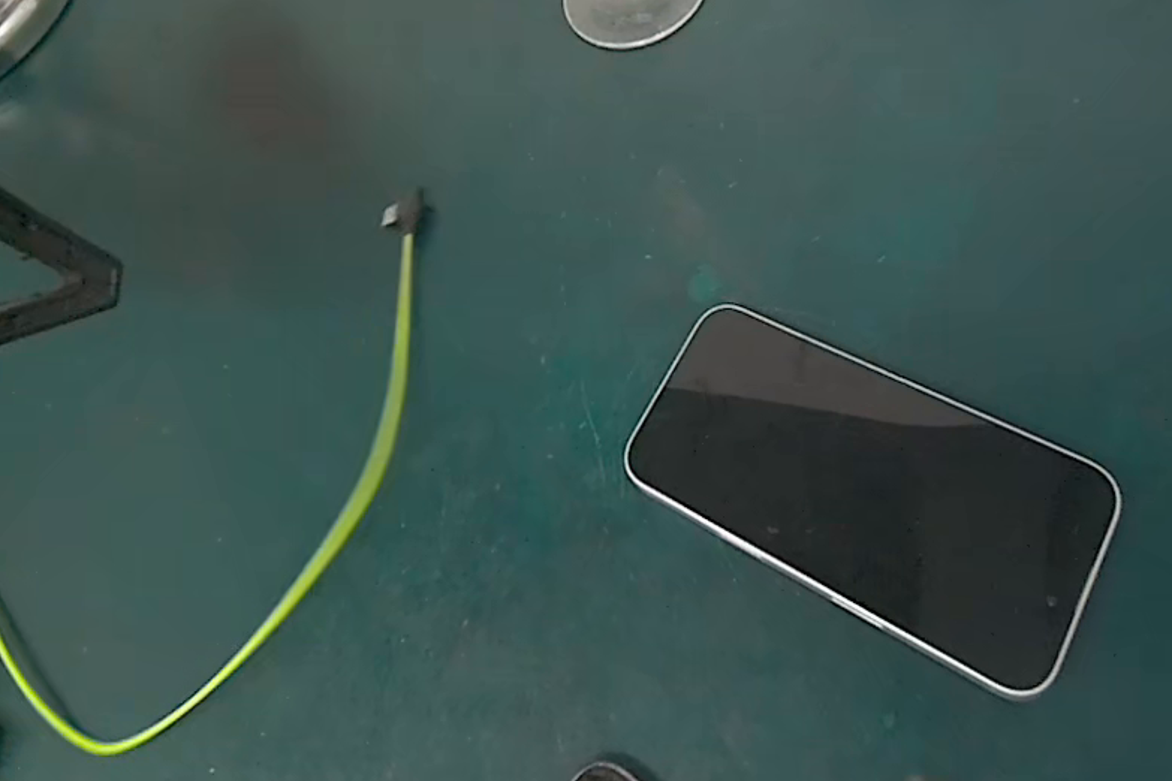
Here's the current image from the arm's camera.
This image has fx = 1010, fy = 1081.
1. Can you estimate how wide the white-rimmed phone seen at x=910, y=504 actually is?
7.3 cm
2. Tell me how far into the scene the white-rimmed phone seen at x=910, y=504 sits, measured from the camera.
32.2 cm
